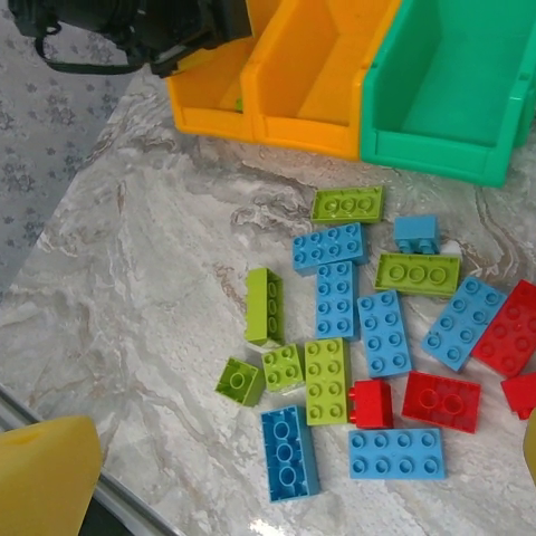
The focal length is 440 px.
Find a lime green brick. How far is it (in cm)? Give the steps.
Position in the image: (411, 274)
Endpoints: (377, 272), (458, 276)
Size in the image = sqrt((458 - 377)^2 + (276 - 272)^2) = 81 px
True size ≈ 6.4 cm
Depth = focal length * true size / size in the image = 440 * 6.4 / 81 = 34.8 cm
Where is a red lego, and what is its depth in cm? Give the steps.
Position in the image: (438, 401)
Endpoints: (405, 394), (476, 409)
Size in the image = sqrt((476 - 405)^2 + (409 - 394)^2) = 73 px
True size ≈ 4.6 cm
Depth = focal length * true size / size in the image = 440 * 4.6 / 73 = 27.7 cm
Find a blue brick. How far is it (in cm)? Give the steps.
Position in the image: (458, 328)
Endpoints: (439, 359), (487, 286)
Size in the image = sqrt((487 - 439)^2 + (359 - 286)^2) = 87 px
True size ≈ 6.2 cm
Depth = focal length * true size / size in the image = 440 * 6.2 / 87 = 31.4 cm
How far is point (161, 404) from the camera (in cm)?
40.7
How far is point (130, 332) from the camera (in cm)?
45.6
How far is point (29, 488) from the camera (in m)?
0.07
